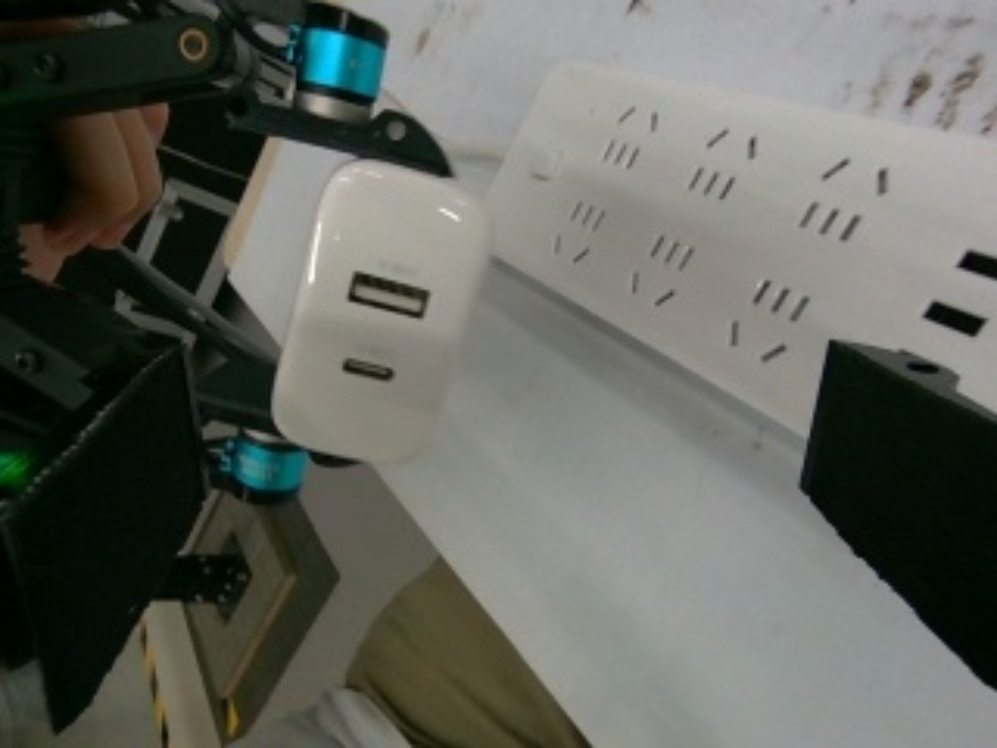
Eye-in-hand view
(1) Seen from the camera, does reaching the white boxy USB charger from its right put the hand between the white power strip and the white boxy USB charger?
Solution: yes
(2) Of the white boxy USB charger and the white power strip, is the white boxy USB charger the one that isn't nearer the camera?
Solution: no
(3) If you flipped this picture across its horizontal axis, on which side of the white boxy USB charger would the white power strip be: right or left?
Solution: right
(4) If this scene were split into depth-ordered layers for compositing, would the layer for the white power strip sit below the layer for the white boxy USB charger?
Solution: yes
